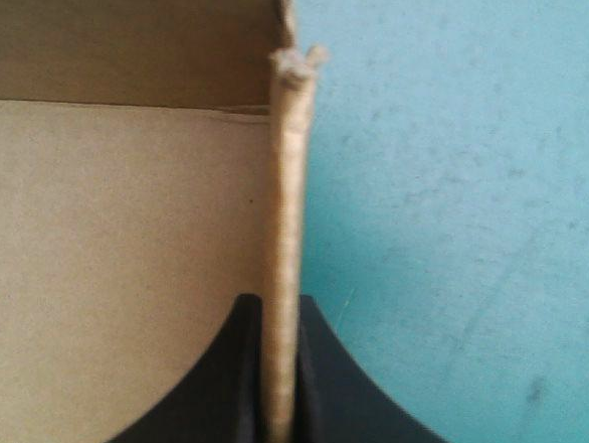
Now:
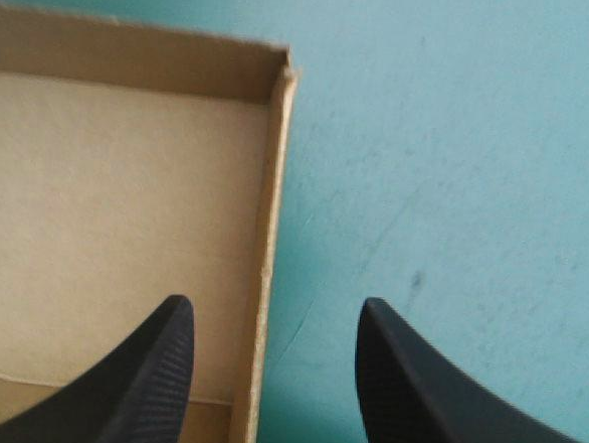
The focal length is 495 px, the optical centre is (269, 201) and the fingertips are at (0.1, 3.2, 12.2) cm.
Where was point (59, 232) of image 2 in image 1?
out of view
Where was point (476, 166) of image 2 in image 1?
out of view
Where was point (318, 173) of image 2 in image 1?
[357, 220]
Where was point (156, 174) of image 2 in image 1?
[91, 242]
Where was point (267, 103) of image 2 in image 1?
[264, 111]
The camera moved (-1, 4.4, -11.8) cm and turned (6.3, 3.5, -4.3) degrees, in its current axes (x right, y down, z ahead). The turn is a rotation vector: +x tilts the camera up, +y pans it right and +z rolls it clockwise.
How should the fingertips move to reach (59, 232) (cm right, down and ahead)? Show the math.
Same point in image 1: out of view, so can't triangulate
Depth ~ 28.4 cm
Right of the camera ~ -11.9 cm
Down from the camera ~ 1.8 cm
From the fingertips = (right, down, depth) - fingertips = (-11.9, 1.8, 28.4) - (0.1, 3.2, 12.2) = (-12.0, -1.4, 16.2) cm
If I closed now, would that point be between the fingertips? no
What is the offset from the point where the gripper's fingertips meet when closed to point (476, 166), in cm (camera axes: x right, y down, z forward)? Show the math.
Same point in image 1: out of view, so can't triangulate
Depth ~ 29.1 cm
Right of the camera = (x - centre x) * depth / focal length = (476 - 269) * 29.1 / 495 = 12.2 cm
Down from the camera = (y - centre y) * depth / focal length = (166 - 201) * 29.1 / 495 = -2.1 cm
From the fingertips = (right, down, depth) - fingertips = (12.2, -2.1, 29.1) - (0.1, 3.2, 12.2) = (12.1, -5.3, 16.9) cm
If I closed now, would that point be between the fingertips? no
